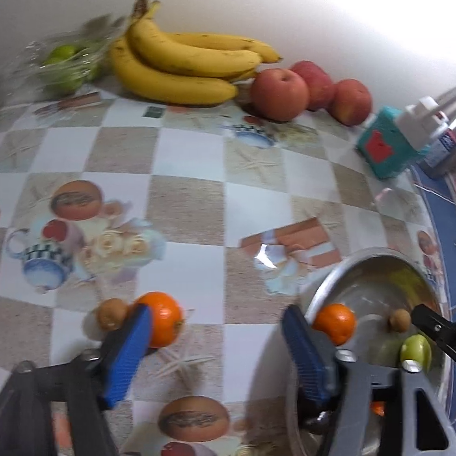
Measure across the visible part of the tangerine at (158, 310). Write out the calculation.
Real size ≈ 3.4 cm
Endpoints: (152, 291), (170, 343)
Apparent size = √((170 - 152)² + (343 - 291)²) = 55 px
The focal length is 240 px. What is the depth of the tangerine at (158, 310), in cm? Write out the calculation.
Distance from the camera = focal length · real size / apparent size = 240 · 3.4 / 55 = 14.8 cm
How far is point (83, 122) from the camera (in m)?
0.215
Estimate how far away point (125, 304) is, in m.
0.149
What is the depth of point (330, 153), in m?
0.271
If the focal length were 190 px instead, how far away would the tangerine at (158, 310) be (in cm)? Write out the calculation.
Distance from the camera = focal length · real size / apparent size = 190 · 3.4 / 55 = 11.7 cm
